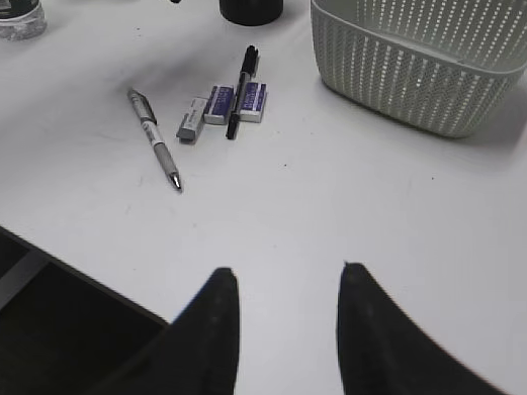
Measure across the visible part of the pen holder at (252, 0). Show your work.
Physical size ≈ 7.2 cm
Edge pixels: (220, 2), (282, 2)
Size in pixels = 282 − 220 = 62 px
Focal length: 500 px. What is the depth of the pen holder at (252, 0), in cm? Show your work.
Depth = focal length × physical size ÷ size in pixels = 500 × 7.2 ÷ 62 = 58.1 cm
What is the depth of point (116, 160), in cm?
44.4
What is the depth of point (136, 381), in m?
0.073
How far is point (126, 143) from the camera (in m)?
0.457
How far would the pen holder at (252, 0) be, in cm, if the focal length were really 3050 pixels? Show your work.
Depth = focal length × physical size ÷ size in pixels = 3050 × 7.2 ÷ 62 = 354.2 cm
